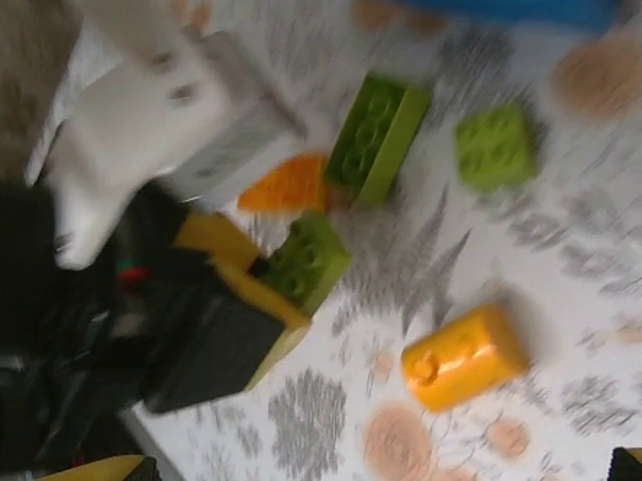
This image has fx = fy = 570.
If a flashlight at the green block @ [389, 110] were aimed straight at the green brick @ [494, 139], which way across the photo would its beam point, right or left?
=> right
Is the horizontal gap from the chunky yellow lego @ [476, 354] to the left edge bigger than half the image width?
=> yes
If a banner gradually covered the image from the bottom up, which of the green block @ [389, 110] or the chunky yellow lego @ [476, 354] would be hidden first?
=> the chunky yellow lego
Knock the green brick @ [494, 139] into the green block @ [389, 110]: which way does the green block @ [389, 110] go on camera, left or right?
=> left
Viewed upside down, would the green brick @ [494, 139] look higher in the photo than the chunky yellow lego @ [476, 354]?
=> no
